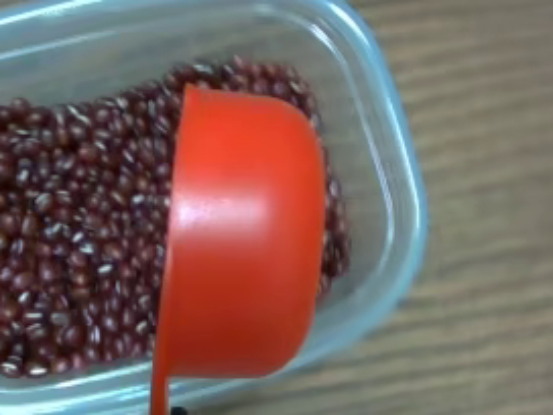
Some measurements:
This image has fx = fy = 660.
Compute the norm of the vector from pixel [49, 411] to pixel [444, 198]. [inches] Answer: 7.2 inches
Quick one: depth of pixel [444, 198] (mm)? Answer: 283 millimeters
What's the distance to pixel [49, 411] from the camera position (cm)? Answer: 16.5 centimeters
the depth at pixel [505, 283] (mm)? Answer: 281 millimeters
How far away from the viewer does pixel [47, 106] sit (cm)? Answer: 21.5 centimeters
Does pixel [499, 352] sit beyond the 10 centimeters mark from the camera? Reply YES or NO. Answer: YES
